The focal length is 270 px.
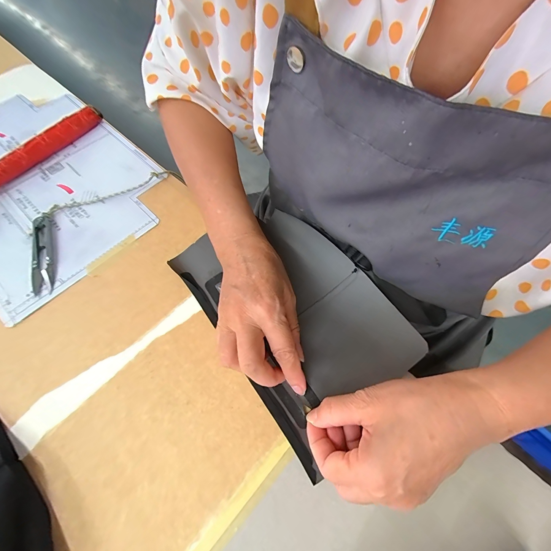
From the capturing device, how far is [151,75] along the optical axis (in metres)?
0.29

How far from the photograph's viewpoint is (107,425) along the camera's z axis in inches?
9.81

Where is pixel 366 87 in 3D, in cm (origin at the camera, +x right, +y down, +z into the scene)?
(5.3, -11.0, 15.9)

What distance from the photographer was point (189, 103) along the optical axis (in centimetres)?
28.8

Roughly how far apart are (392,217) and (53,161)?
0.45m

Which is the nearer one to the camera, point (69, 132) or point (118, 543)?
point (118, 543)

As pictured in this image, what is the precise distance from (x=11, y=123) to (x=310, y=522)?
65.1 centimetres

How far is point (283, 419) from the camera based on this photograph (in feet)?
0.81

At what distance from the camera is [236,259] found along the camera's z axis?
0.27 m

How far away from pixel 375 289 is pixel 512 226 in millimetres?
130

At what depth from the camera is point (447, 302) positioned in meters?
0.25

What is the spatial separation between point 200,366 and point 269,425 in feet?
0.28

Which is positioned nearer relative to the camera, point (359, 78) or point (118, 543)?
point (359, 78)

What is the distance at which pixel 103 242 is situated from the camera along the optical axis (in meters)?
0.33

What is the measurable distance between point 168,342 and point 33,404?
12.7 cm

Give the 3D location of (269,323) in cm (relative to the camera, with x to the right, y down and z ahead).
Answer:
(-0.5, 4.2, 23.4)

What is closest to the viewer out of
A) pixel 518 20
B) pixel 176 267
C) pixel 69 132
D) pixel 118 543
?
pixel 518 20

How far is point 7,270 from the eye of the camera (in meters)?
0.31

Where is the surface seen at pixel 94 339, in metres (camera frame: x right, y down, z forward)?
(-0.188, 0.067, 0.283)

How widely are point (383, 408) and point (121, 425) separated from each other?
0.23 m

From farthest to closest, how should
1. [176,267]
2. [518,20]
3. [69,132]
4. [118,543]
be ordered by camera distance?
1. [69,132]
2. [176,267]
3. [118,543]
4. [518,20]

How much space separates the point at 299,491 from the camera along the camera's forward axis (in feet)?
0.76

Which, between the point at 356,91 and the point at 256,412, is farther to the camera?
the point at 256,412
